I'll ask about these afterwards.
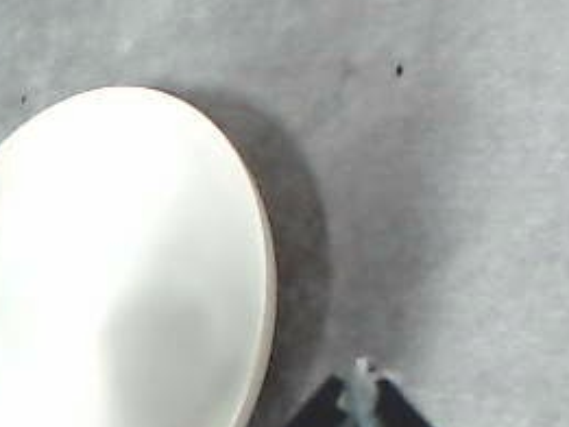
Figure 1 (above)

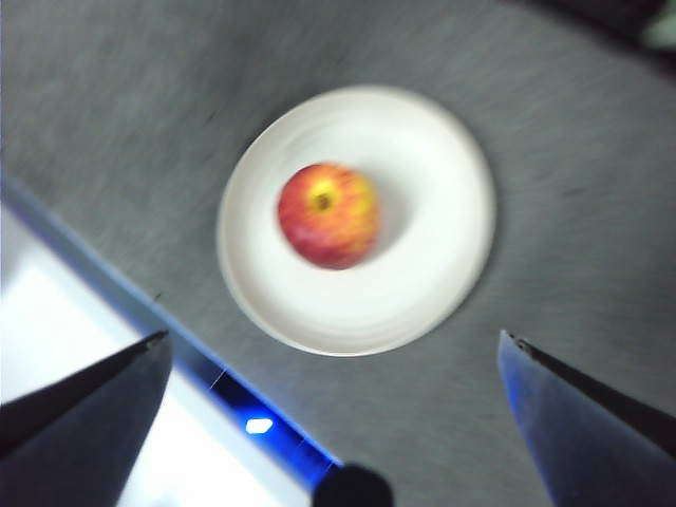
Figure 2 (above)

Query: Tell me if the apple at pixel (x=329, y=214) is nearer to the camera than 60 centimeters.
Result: Yes.
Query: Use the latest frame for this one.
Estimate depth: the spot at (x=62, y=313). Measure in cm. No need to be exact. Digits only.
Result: 40
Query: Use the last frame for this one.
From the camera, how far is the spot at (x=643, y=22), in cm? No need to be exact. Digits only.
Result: 34
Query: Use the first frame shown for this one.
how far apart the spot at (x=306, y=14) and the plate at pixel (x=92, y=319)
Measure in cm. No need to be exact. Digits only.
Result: 16
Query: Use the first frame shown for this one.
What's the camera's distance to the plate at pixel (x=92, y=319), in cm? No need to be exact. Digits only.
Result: 43
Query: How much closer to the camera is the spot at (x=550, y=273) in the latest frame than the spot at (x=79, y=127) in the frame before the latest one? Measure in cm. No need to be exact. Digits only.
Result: 10
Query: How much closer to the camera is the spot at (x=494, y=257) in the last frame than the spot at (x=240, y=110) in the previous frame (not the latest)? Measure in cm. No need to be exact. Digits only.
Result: 7
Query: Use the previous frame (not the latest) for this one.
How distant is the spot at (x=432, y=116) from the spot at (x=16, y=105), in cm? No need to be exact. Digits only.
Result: 24
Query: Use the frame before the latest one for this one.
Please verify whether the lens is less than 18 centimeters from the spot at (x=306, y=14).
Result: No.
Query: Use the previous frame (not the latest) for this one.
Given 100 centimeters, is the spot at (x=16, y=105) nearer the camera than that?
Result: Yes.
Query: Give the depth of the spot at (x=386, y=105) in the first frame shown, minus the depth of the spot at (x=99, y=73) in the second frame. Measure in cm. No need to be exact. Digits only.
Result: -8
